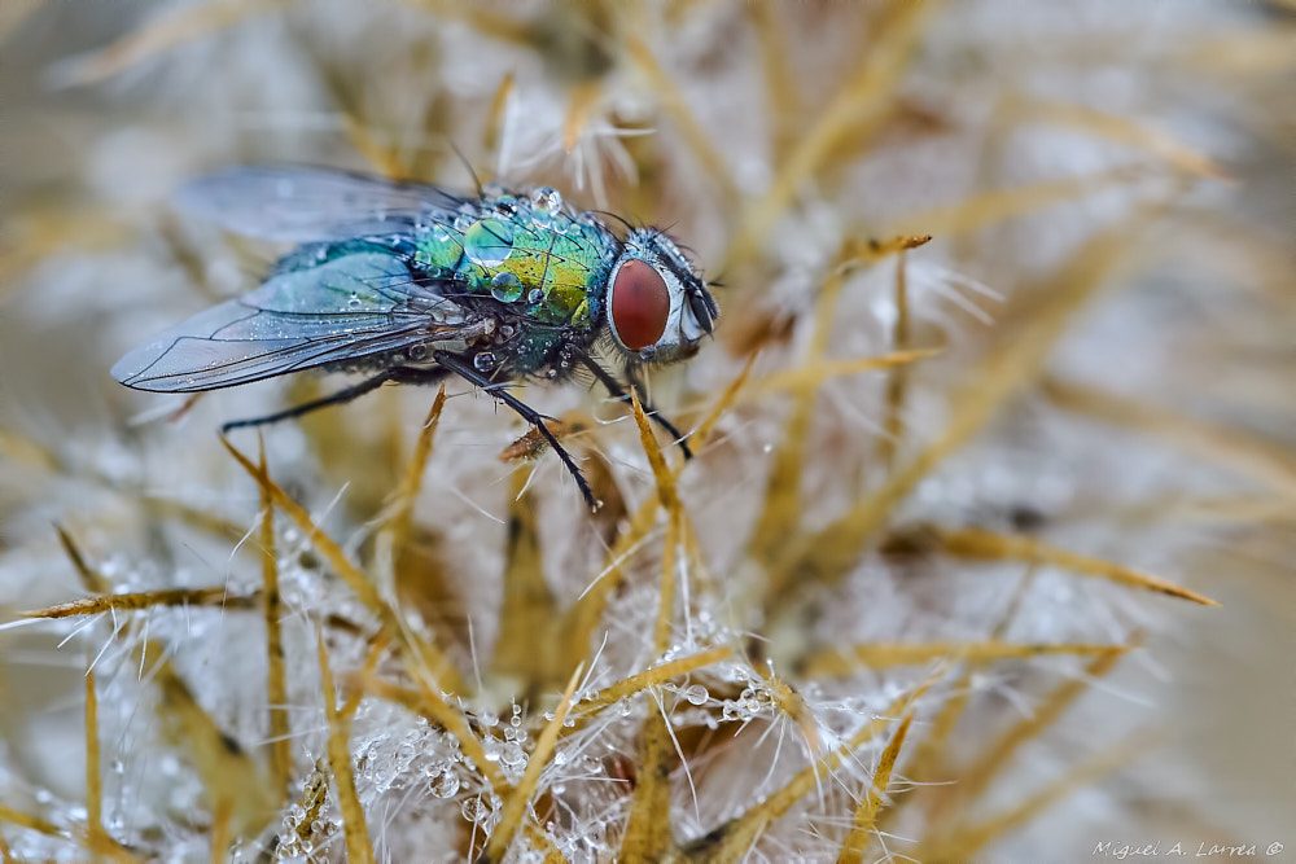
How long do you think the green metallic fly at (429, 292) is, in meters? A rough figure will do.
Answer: 0.01 meters
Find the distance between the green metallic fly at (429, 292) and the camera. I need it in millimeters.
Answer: 24 millimeters
